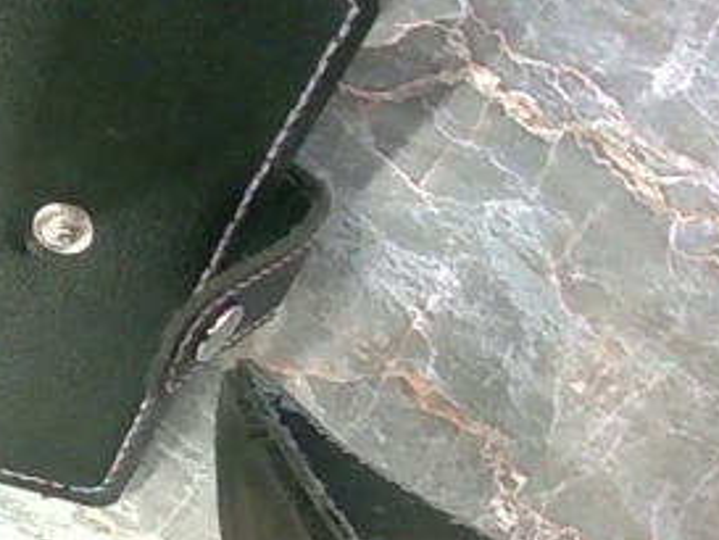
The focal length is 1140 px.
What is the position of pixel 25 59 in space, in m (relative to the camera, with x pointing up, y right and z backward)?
(0.027, -0.042, -0.139)

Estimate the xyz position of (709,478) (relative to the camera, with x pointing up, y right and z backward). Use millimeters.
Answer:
(-31, 50, -187)

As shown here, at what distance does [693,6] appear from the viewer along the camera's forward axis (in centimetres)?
17.9

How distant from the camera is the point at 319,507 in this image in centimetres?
9.6

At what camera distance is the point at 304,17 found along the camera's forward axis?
0.144 m

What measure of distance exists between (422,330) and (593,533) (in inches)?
1.59

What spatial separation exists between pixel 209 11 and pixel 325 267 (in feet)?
0.193

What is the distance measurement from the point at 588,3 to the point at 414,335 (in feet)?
0.185

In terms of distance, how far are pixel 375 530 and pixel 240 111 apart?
0.240 feet

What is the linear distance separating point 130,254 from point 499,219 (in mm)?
59

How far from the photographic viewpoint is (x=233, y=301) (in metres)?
0.172

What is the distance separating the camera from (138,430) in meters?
0.182

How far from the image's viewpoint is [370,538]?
91 mm

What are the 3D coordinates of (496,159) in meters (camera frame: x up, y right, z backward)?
(0.017, 0.020, -0.184)

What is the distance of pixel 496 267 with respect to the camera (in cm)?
18.6

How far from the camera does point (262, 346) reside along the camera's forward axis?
19.1 cm

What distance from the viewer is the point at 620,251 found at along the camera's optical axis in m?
0.184
